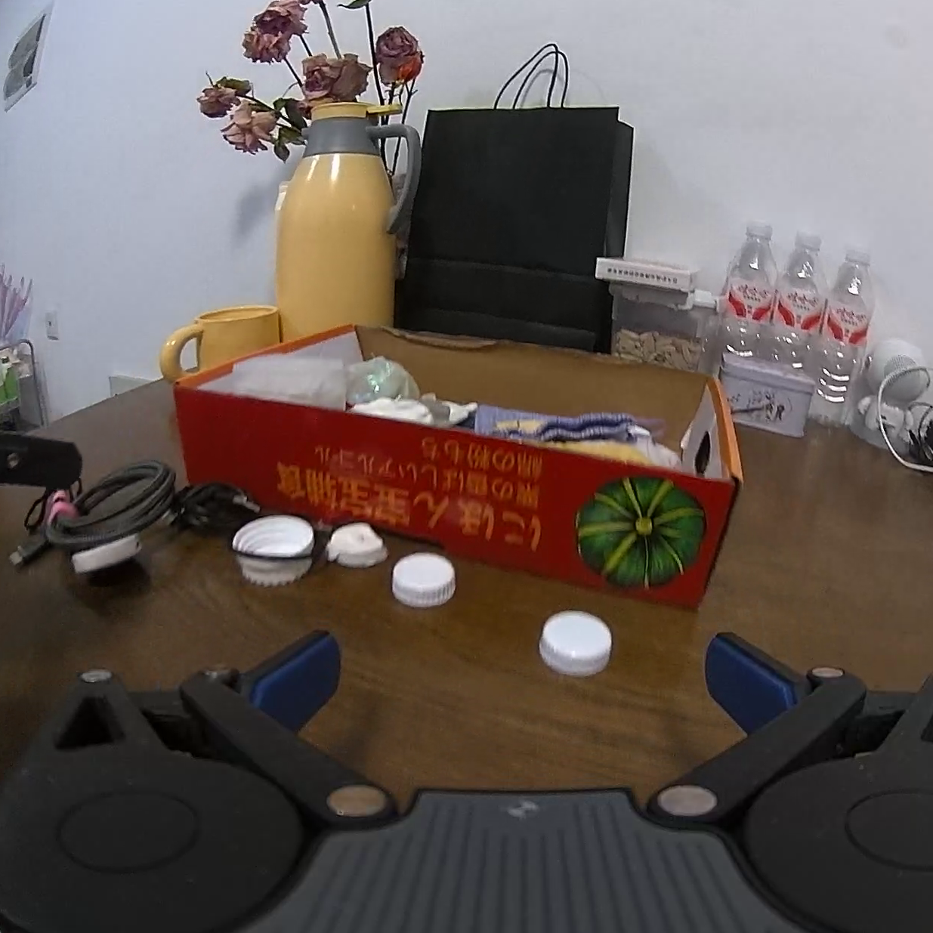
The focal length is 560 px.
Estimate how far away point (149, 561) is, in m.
0.249
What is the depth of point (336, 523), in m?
0.298
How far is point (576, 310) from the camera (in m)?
0.596
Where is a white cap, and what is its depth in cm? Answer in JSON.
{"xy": [575, 643], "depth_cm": 22.2}
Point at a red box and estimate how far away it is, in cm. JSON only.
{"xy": [494, 499], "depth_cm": 26.3}
